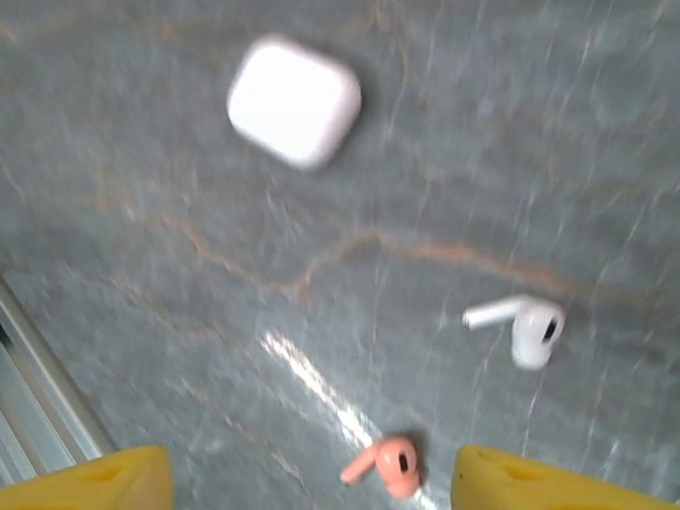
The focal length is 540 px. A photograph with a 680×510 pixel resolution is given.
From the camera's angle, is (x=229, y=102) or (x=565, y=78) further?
(x=229, y=102)

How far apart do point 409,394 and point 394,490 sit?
0.114 feet

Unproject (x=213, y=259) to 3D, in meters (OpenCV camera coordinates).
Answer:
(-0.061, 0.002, 0.254)

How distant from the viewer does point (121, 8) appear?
0.309 meters

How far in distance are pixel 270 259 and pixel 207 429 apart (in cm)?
8.4

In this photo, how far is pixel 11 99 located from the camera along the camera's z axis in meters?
0.350

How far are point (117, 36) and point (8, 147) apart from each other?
0.113 meters

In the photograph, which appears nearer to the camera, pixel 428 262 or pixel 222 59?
pixel 428 262

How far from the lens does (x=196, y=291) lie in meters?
0.256

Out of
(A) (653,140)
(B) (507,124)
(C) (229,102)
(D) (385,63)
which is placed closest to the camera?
(A) (653,140)

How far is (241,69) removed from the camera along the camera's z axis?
9.35 inches

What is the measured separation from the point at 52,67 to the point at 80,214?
10.6cm

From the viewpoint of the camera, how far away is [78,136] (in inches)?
12.31

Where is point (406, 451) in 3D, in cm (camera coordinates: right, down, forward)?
(2.4, 7.0, 19.1)

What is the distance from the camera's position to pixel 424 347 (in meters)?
0.203

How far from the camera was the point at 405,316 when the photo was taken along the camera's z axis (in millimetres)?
208

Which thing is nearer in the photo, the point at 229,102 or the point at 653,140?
the point at 653,140

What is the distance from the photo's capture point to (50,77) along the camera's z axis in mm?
333

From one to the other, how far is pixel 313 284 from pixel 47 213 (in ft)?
0.635

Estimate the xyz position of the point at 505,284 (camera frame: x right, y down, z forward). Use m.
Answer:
(0.058, 0.011, 0.193)

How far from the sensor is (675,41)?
0.180m

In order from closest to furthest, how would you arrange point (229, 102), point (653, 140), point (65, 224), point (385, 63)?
point (653, 140) → point (385, 63) → point (229, 102) → point (65, 224)
